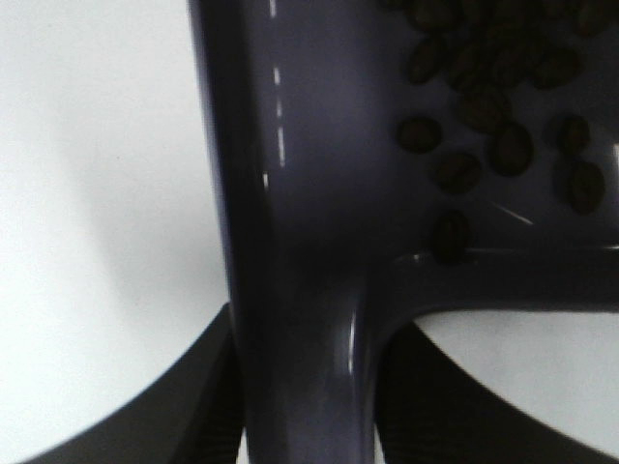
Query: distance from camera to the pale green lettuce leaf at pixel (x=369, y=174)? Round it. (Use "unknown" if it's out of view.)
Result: unknown
